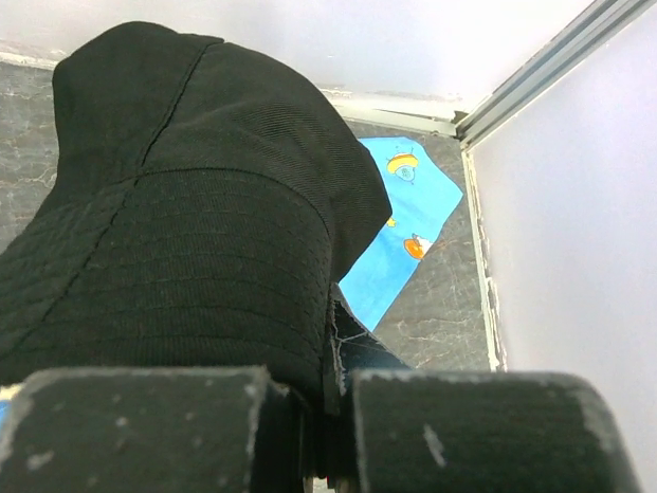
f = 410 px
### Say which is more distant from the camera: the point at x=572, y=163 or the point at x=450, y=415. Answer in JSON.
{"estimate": "point at x=572, y=163"}

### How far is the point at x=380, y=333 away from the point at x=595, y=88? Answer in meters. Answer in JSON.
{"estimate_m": 0.363}

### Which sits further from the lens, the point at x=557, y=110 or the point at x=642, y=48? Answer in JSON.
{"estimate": "point at x=557, y=110"}

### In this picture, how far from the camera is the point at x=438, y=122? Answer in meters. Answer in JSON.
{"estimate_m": 0.626}

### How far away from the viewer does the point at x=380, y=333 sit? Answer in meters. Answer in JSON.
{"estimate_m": 0.482}

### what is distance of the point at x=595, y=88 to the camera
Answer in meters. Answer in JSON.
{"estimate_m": 0.454}

